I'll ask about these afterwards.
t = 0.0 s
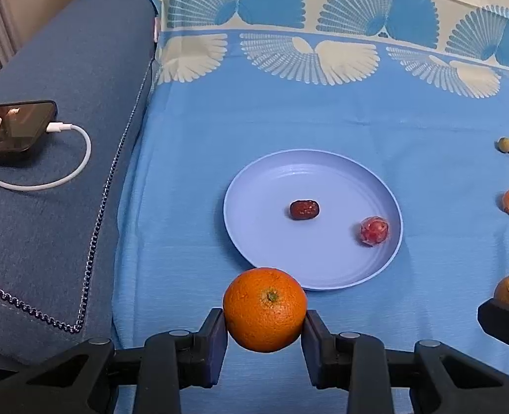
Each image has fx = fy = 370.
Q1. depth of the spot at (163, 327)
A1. 335 mm

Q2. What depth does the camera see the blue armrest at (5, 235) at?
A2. 238 mm

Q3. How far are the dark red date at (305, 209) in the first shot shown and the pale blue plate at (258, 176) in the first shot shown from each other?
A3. 77 mm

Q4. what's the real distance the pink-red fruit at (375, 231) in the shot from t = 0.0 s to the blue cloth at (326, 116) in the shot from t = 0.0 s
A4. 245 mm

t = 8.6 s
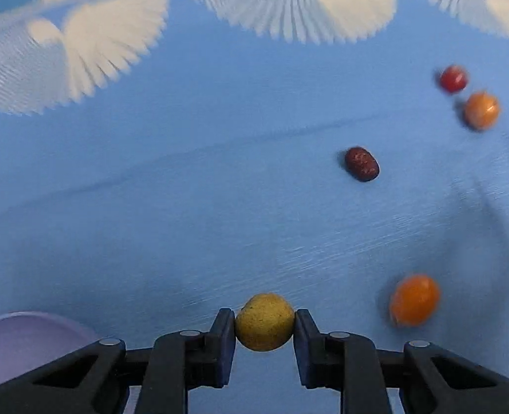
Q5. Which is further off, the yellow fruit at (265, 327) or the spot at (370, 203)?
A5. The spot at (370, 203)

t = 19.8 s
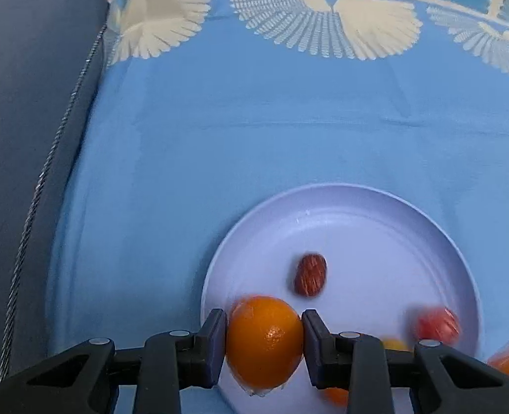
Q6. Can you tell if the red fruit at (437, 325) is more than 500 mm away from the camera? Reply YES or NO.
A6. NO

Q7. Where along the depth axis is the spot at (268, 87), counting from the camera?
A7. 386 mm

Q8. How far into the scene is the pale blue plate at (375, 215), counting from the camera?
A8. 284 mm

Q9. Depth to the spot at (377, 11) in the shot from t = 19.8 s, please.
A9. 465 mm

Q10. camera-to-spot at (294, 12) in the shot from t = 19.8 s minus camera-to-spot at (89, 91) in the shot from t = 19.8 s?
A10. 89 mm

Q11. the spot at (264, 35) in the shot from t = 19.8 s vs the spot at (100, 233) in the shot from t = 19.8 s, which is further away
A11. The spot at (264, 35) in the shot from t = 19.8 s

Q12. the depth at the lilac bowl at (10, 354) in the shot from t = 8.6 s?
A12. 227 mm

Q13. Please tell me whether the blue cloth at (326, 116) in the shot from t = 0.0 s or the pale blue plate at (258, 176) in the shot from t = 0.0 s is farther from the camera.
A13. The blue cloth

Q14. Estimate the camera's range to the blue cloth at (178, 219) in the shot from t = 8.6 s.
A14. 292 mm

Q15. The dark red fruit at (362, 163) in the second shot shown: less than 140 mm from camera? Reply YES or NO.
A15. NO

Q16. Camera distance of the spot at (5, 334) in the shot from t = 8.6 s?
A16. 227 mm

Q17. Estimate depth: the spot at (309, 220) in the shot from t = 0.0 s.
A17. 422 mm

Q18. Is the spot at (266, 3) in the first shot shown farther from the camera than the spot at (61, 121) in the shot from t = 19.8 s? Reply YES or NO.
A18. YES

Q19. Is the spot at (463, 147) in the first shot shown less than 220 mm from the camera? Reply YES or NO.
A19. NO

